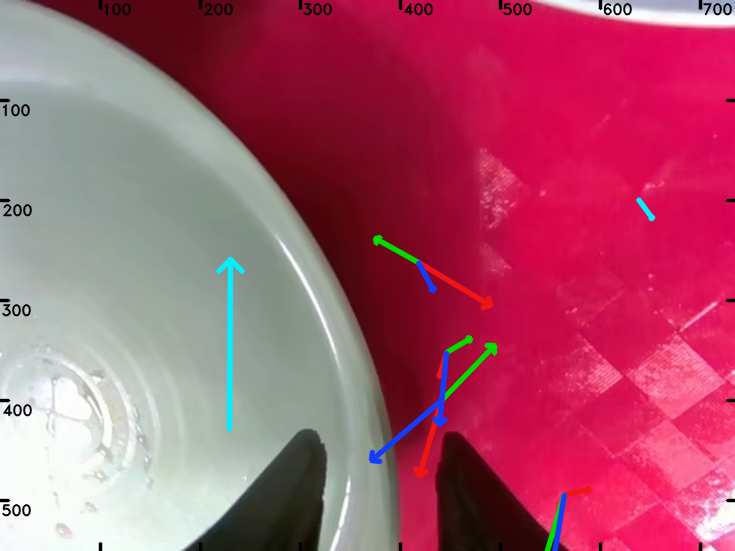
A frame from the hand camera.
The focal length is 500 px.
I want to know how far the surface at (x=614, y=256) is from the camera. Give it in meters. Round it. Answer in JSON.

{"estimate_m": 0.09}

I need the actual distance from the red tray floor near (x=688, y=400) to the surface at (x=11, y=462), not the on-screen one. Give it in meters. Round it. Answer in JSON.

{"estimate_m": 0.16}

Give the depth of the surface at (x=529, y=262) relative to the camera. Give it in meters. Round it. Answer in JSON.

{"estimate_m": 0.10}

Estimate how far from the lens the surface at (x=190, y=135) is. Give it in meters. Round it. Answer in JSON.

{"estimate_m": 0.10}

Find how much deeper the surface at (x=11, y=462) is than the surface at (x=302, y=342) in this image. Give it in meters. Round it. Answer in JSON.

{"estimate_m": 0.03}

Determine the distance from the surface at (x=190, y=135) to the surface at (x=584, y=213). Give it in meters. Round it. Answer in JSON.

{"estimate_m": 0.08}

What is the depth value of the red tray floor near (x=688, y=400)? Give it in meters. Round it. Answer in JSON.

{"estimate_m": 0.09}

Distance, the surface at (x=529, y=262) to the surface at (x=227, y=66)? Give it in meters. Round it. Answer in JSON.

{"estimate_m": 0.07}

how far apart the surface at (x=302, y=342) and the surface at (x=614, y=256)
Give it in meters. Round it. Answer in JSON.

{"estimate_m": 0.06}

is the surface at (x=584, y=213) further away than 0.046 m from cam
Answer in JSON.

{"estimate": true}

